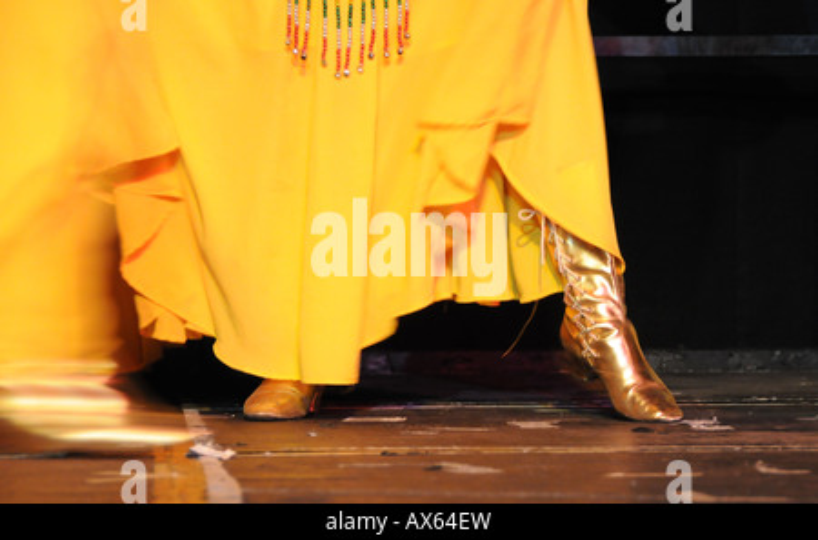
Question: Sanity check: how long is the pointed gold shoe @ (x=606, y=331) really? Measure in m. A rough figure will do.
Answer: ~0.3 m.

Question: The pointed gold shoe @ (x=606, y=331) less wide than 0.055 m?
Answer: Nope.

Question: Give me the range from the camera to the pointed gold shoe @ (x=606, y=331). Measure in m. A rough figure will do.
Answer: ~2.3 m.

